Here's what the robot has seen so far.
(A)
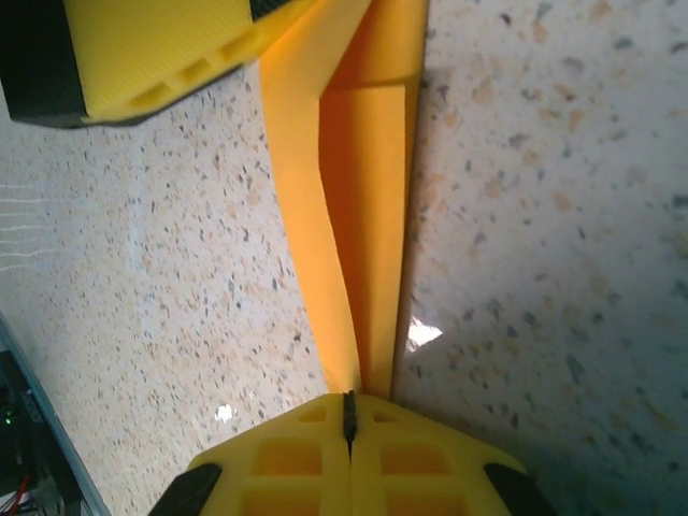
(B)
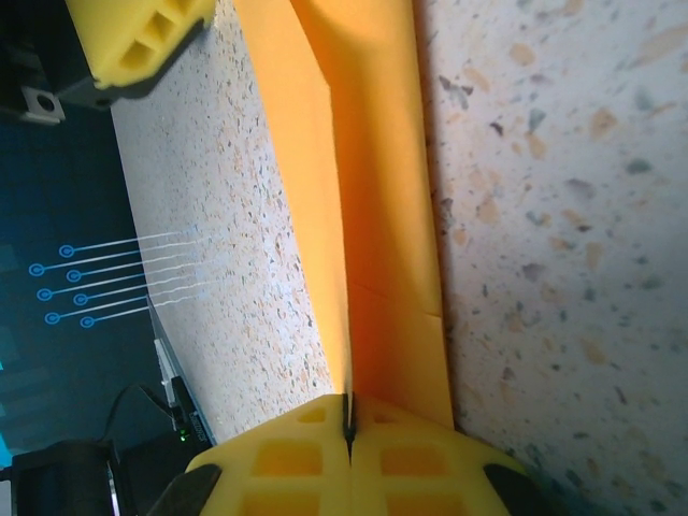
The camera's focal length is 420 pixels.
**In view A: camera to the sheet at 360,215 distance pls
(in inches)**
3.3 inches

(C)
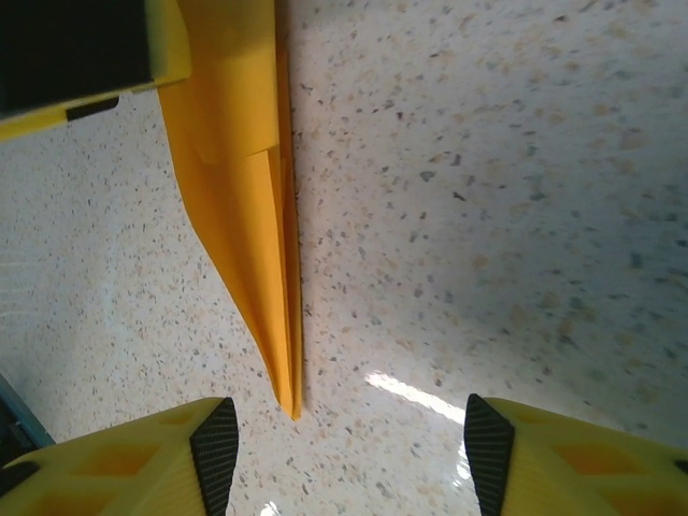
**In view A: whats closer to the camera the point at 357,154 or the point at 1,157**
The point at 357,154

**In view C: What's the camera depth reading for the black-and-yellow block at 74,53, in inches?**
3.6 inches

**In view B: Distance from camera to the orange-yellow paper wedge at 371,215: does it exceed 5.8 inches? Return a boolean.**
False

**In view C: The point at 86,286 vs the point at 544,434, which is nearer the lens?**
The point at 544,434

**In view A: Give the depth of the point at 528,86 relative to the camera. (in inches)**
2.5 inches

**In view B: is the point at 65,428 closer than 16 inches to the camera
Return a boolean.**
False

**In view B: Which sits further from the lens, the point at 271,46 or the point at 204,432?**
The point at 204,432

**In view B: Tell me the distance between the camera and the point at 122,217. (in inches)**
23.1 inches

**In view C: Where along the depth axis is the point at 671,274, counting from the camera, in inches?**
3.5 inches

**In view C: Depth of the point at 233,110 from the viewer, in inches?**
6.4 inches

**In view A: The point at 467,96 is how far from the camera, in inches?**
2.8 inches

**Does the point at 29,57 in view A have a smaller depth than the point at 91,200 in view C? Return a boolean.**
True

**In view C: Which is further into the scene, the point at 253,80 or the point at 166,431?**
The point at 253,80

